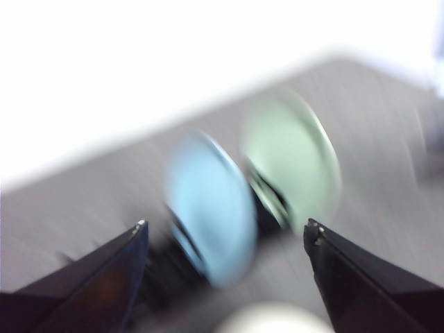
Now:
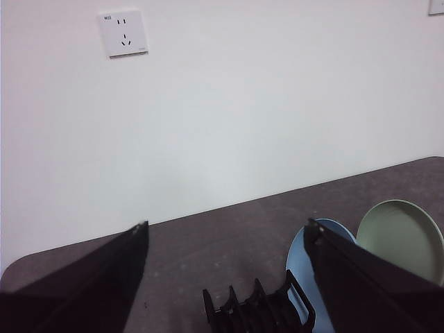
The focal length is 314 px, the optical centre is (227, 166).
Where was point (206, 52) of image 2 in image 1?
out of view
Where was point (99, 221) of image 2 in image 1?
out of view
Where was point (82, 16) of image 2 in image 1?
out of view
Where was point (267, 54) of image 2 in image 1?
out of view
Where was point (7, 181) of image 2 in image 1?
out of view
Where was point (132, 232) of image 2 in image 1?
on the gripper
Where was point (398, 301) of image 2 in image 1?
on the gripper
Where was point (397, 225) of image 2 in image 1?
[280, 128]
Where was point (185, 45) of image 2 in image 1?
out of view
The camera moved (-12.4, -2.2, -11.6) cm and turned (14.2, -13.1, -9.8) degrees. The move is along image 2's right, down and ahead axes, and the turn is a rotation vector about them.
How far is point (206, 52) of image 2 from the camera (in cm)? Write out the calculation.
Same point in image 1: out of view, so can't triangulate
Estimated depth ~ 77.8 cm
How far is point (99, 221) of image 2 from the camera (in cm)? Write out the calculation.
Same point in image 1: out of view, so can't triangulate
Estimated depth ~ 86.1 cm
